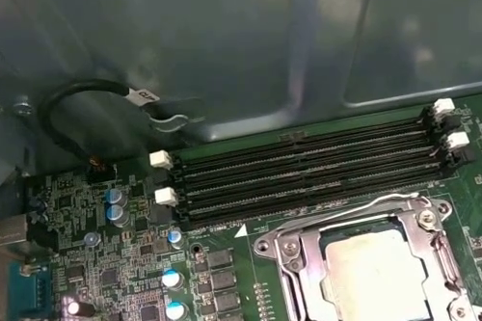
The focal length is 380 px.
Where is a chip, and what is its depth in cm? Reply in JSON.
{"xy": [224, 280], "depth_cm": 17.6}
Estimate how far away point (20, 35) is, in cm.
12.5
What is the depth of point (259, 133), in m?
0.210
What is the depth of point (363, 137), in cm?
20.5
